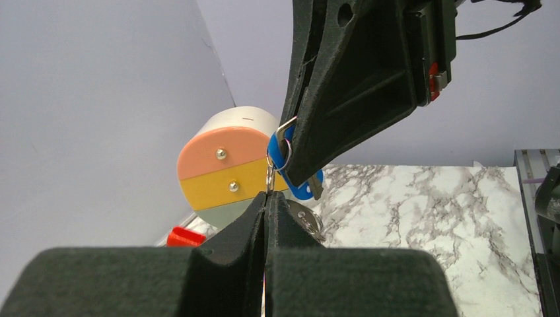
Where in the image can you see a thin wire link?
(271,173)

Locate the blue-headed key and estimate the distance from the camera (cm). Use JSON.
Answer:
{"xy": [300, 187], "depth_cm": 15.7}

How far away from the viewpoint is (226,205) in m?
0.605

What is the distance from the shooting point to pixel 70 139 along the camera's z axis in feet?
1.879

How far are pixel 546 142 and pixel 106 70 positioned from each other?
0.952 metres

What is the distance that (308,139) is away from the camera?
141 millimetres

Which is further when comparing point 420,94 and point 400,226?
point 400,226

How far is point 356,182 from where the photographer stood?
711 millimetres

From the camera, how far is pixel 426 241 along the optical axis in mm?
491

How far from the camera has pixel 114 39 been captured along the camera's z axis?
640mm

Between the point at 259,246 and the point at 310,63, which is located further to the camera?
the point at 310,63

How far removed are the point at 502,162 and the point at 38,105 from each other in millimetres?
972

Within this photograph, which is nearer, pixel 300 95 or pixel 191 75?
pixel 300 95

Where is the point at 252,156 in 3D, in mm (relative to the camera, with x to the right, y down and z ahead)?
(-59, -10, 560)

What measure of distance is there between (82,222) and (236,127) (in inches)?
15.22

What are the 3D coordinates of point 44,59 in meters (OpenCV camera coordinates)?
(-0.452, -0.194, 0.537)

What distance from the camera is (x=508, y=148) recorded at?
2.051 feet

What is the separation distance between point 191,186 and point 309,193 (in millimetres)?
477

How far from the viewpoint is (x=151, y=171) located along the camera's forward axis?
717 millimetres
